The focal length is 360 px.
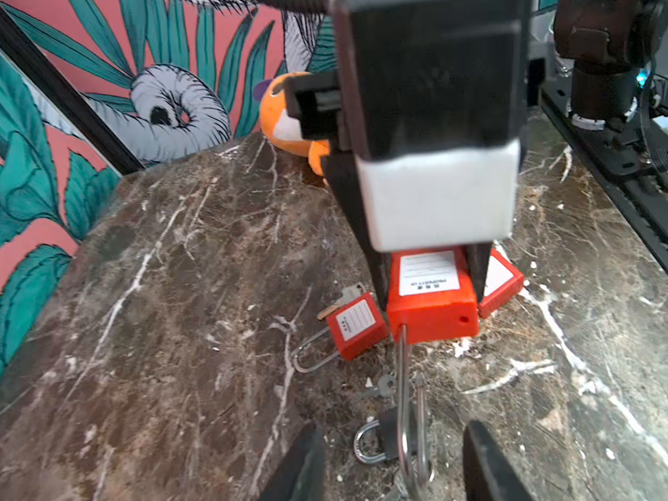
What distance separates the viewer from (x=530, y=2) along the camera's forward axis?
0.154ft

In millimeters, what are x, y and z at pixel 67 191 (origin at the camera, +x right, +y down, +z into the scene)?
(-439, -96, 687)

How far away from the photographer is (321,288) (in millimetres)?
391

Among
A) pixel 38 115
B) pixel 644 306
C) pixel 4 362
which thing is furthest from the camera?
pixel 38 115

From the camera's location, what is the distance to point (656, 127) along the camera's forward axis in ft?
1.064

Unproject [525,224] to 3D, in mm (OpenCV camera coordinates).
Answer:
(191, -24, 334)

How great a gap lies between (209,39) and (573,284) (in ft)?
2.115

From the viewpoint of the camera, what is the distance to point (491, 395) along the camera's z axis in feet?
0.857

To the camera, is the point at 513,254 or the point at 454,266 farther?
the point at 513,254

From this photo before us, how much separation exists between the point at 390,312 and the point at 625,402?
7.80 inches

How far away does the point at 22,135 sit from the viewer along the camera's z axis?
63.8cm

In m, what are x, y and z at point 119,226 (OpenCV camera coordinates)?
(-0.327, -0.038, 0.628)

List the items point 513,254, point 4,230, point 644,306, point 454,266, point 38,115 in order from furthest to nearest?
1. point 38,115
2. point 4,230
3. point 513,254
4. point 644,306
5. point 454,266

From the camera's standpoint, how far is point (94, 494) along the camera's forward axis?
0.353 metres

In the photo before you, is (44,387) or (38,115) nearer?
(44,387)

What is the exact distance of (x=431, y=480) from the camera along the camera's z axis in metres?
0.248

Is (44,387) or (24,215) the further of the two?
(24,215)

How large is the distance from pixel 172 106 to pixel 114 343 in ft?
1.434

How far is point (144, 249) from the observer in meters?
0.560

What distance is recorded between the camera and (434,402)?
0.276 m

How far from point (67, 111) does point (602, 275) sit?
0.847 metres

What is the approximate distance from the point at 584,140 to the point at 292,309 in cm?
35.7

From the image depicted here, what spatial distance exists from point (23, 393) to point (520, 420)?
1.707 feet
